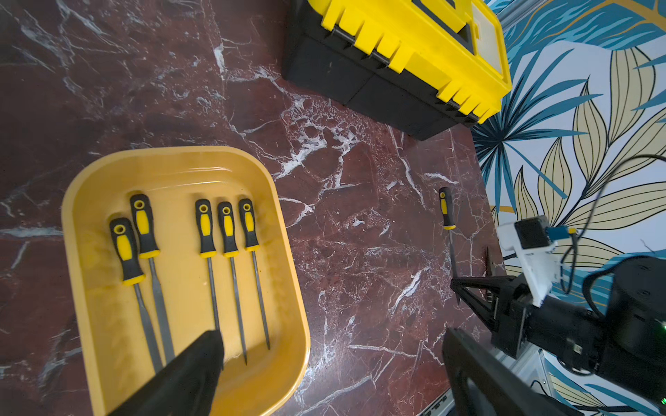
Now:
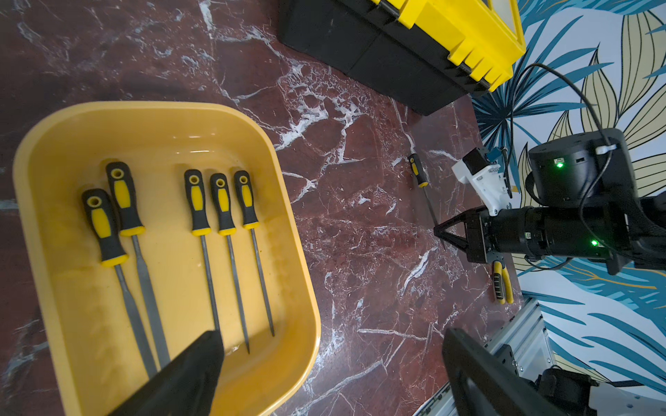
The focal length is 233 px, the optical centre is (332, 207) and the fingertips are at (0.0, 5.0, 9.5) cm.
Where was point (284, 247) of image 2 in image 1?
[281, 268]
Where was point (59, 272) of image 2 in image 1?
[90, 289]
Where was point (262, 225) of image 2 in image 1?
[262, 247]
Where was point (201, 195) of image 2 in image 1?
[209, 222]
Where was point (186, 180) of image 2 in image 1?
[197, 209]
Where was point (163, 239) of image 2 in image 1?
[175, 260]
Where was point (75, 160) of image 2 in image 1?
[106, 194]
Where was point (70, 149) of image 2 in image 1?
[103, 187]
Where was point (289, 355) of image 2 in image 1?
[282, 367]
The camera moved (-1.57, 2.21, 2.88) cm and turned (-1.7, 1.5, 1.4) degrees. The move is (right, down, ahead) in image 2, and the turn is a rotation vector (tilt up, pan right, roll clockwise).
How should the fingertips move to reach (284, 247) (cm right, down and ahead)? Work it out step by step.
Same point in image 1: (281, 268)
Lens distortion: small, but non-square pixels can throw off triangulation
Estimated depth ≈ 24.0 cm
Right of the camera ≈ -4.9 cm
Down from the camera ≈ 3.9 cm
Offset = (right, down, depth) - fingertips = (-4.9, 3.9, 24.0) - (0.0, 5.0, 9.5) = (-4.9, -1.1, 14.5) cm
Between the fingers? no
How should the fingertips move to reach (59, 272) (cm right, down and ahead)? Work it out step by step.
Same point in image 1: (90, 289)
Lens distortion: small
With the camera's turn undone = (90, 289) rotated by (1.7, -1.5, -1.4) degrees = (82, 290)
Disparity in x = 82 - 59 = 23 px
Pixels from centre = 82 - 332 = -250 px
Depth = (focal length · move right - pixels from centre · move ahead) / disparity = (233 · (-1.57) - (-250) · 2.88) / 23 = (-365.81 - (-720)) / 23 = 354.19 / 23 = 15.4 cm
Right of the camera ≈ -18.1 cm
Down from the camera ≈ 4.1 cm
Offset = (right, down, depth) - fingertips = (-18.1, 4.1, 15.4) - (0.0, 5.0, 9.5) = (-18.1, -0.9, 5.9) cm
Between the fingers? no
